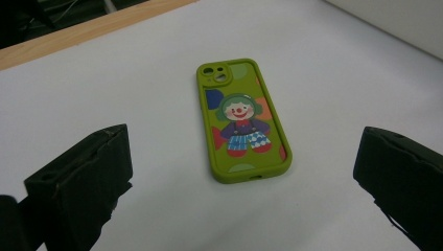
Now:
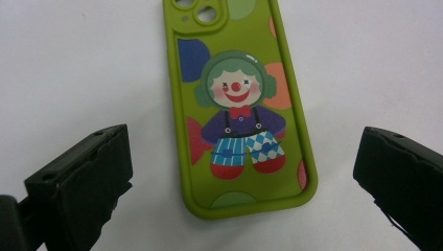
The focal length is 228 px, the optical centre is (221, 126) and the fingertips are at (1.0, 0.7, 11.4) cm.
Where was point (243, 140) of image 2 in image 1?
[245, 136]
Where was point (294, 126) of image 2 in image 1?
[274, 127]
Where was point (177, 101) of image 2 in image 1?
[205, 119]
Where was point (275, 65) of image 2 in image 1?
[261, 98]
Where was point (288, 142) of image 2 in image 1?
[272, 136]
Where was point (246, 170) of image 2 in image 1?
[248, 152]
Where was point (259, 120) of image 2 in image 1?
[254, 126]
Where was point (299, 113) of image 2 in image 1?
[277, 121]
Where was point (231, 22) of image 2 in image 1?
[234, 80]
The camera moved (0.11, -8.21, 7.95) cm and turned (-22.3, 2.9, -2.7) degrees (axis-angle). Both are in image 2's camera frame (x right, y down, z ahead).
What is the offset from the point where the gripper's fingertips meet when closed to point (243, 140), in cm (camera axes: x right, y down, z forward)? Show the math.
In image 1: (245, 136)
Lens distortion: small
Corrected for the turn = (245, 136) rotated by (22.3, -2.9, 2.7) degrees = (236, 45)
Shift in y = 45 - 140 = -95 px
Pixels from centre = 45 - 126 = -81 px
Depth = (focal length * move down - pixels from centre * move ahead) / shift = (228 * (-8.21) - (-81) * 7.95) / (-95) = (-1871.88 - (-643.95)) / (-95) = -1227.93 / (-95) = 12.9 cm
Right of the camera = (x - centre x) * depth / focal length = (243 - 221) * 12.9 / 228 = 1.2 cm
Down from the camera = (y - centre y) * depth / focal length = (140 - 126) * 12.9 / 228 = 0.8 cm
From the fingertips = (right, down, depth) - fingertips = (1.2, 0.8, 12.9) - (1.0, 0.7, 11.4) = (0.2, 0.1, 1.5) cm
Would closing now pinch that exact spot? maybe
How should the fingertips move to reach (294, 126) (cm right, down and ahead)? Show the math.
In image 1: (274, 127)
Lens distortion: small
Corrected for the turn = (274, 127) rotated by (22.3, -2.9, 2.7) degrees = (267, 37)
Shift in y = 37 - 126 = -89 px
Pixels from centre = 37 - 126 = -89 px
Depth = (focal length * move down - pixels from centre * move ahead) / shift = (228 * (-8.21) - (-89) * 7.95) / (-89) = (-1871.88 - (-707.55)) / (-89) = -1164.33 / (-89) = 13.1 cm
Right of the camera = (x - centre x) * depth / focal length = (294 - 221) * 13.1 / 228 = 4.2 cm
Down from the camera = (y - centre y) * depth / focal length = (126 - 126) * 13.1 / 228 = 0.0 cm
From the fingertips = (right, down, depth) - fingertips = (4.2, 0.0, 13.1) - (1.0, 0.7, 11.4) = (3.2, -0.7, 1.7) cm
Would closing now pinch that exact spot? no
